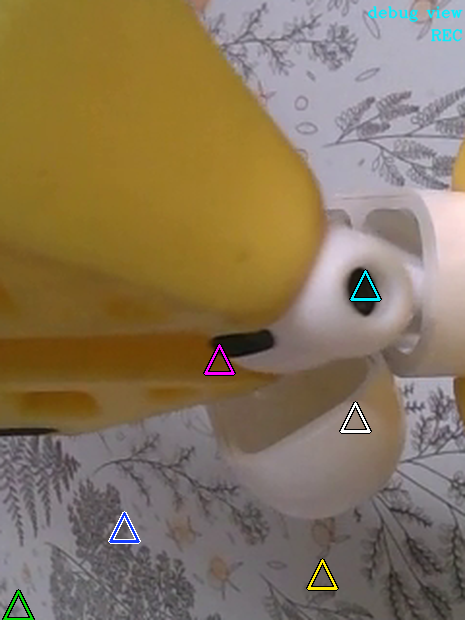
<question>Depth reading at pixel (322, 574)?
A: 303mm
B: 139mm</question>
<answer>A</answer>
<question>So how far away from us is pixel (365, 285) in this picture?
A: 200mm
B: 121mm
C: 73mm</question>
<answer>C</answer>
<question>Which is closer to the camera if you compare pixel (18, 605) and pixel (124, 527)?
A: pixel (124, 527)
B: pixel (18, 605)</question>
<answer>A</answer>
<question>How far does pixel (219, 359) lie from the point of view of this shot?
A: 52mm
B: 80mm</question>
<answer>B</answer>
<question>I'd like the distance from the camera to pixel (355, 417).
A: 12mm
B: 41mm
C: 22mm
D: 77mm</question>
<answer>D</answer>
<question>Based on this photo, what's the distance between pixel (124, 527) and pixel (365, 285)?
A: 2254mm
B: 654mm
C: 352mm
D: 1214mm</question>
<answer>C</answer>
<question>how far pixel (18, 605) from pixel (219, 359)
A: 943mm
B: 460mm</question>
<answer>B</answer>
